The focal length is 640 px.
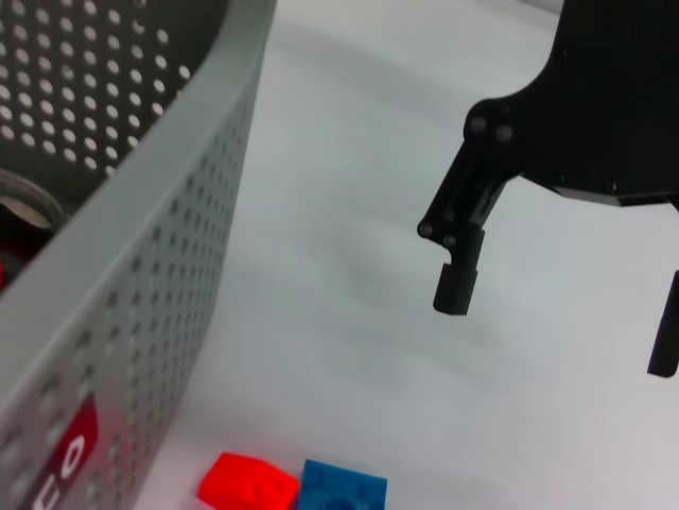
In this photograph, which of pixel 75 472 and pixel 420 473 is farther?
pixel 420 473

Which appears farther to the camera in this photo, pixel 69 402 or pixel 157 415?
pixel 157 415

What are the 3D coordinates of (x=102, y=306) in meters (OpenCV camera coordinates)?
(-0.042, 0.009, 0.118)

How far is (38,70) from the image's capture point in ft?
0.88

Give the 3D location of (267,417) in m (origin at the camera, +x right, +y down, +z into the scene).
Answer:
(-0.026, 0.064, 0.263)

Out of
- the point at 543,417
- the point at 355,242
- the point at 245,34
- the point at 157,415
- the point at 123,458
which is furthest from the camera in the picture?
the point at 355,242

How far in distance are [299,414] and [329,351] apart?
0.04 meters

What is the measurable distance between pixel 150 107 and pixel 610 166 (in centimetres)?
17.8

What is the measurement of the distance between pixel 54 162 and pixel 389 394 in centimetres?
18.3

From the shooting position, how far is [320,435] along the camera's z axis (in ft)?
0.86

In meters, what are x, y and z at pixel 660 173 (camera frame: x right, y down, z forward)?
(0.083, -0.022, 0.164)

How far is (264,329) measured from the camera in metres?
0.29

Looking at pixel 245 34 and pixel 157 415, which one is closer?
pixel 245 34

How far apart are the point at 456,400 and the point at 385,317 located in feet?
0.17

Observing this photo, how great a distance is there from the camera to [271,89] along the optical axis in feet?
1.44

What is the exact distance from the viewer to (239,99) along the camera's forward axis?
139 millimetres

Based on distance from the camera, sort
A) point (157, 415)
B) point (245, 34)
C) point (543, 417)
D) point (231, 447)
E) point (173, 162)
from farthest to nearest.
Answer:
point (543, 417) > point (231, 447) > point (157, 415) > point (245, 34) > point (173, 162)

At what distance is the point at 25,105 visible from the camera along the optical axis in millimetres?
280

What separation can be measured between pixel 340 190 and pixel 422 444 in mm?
164

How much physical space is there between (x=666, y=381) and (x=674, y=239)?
0.434ft

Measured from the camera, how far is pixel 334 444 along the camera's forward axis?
0.855 feet

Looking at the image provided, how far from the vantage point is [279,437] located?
0.26m

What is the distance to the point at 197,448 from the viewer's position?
246mm
